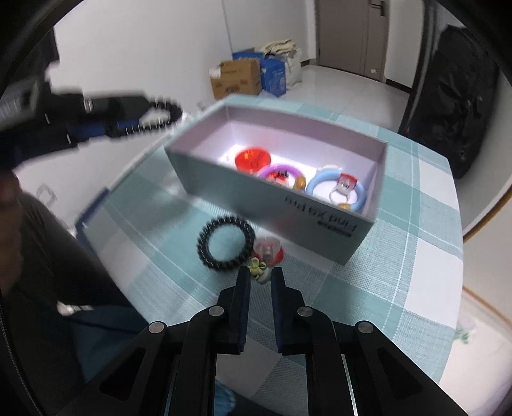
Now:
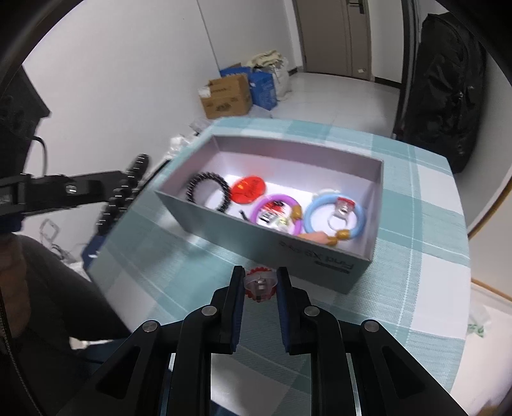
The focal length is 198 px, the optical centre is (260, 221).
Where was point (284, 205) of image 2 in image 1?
[288, 175]
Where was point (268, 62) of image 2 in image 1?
[282, 50]
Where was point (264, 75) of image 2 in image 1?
[276, 63]
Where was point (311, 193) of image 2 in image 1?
[315, 168]
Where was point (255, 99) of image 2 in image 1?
[264, 85]
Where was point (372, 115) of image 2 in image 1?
[380, 115]
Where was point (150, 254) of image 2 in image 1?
[149, 213]
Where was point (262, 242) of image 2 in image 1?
[268, 200]
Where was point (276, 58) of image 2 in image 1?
[290, 47]
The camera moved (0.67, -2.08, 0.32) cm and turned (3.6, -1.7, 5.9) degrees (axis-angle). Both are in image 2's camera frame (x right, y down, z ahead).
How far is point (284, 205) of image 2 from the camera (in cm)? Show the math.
Match in image 1: (288, 175)
Lens distortion: small
Corrected for the turn = (288, 175) rotated by (-3.6, 1.7, -5.9) degrees = (289, 185)
Disparity in y = 185 - 205 = -20 px
Pixels from centre = 185 - 221 = -36 px
Depth = (focal length * move down - pixels from centre * move ahead) / disparity = (198 * (-2.08) - (-36) * 0.32) / (-20) = (-411.84 - (-11.52)) / (-20) = -400.32 / (-20) = 20.0 cm
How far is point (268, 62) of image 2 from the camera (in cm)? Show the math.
Match in image 1: (282, 50)
Lens distortion: too large to triangulate
Estimated depth ~ 104.3 cm
